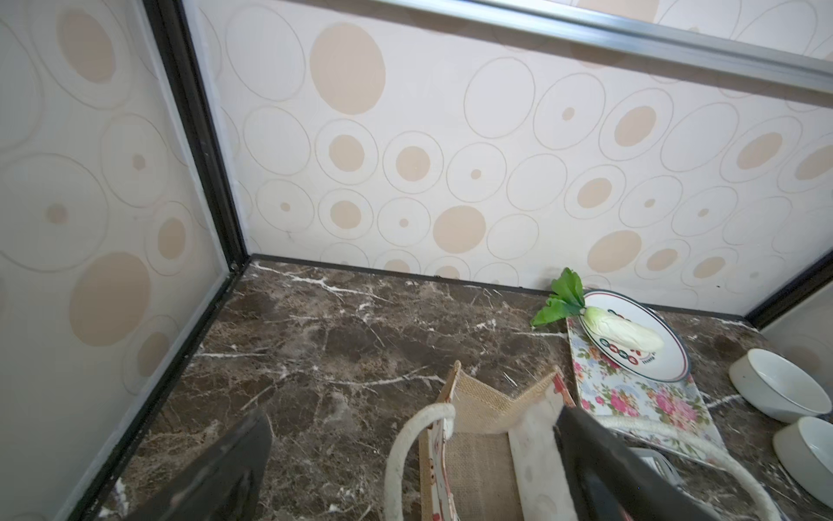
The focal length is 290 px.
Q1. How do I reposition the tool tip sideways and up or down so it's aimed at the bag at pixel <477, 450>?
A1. The lateral and vertical move bringing the gripper in line with the bag at pixel <477, 450> is 8.3 centimetres to the right and 28.4 centimetres down.

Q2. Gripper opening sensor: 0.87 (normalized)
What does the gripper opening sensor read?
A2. The gripper opening sensor reads 0.87 (normalized).

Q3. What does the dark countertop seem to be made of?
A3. Marble or similar stone

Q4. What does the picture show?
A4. A dark veined tabletop holds an open fabric-like bag with pale handles, a plate with a toy-like white and green vegetable on a floral mat, and white bowls, in front of circle-patterned walls.

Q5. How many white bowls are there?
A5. There are two white bowls.

